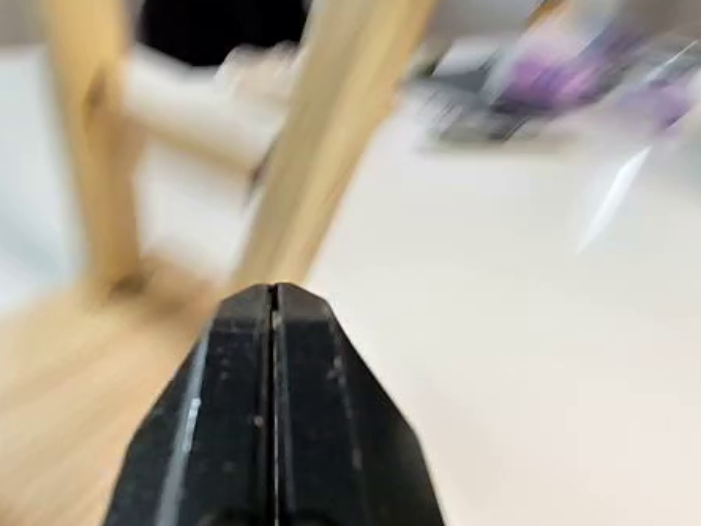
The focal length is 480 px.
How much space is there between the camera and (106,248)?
0.782 ft

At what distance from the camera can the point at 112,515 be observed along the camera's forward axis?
5.4 cm

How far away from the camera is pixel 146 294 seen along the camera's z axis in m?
0.260

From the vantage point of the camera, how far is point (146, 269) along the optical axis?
0.275 metres

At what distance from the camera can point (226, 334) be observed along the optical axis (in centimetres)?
7.1

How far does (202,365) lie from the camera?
0.212 feet

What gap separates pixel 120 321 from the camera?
0.241 metres

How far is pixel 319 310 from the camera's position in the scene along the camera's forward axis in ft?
0.264

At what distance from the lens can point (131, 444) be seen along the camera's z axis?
59 mm
